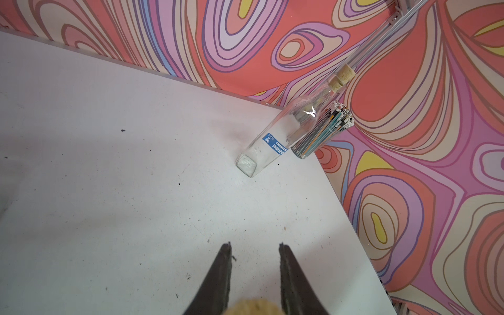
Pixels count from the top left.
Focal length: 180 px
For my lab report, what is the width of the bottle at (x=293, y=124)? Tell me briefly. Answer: 5.8 centimetres
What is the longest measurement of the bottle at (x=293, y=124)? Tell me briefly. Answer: Around 27.2 centimetres, longest side.
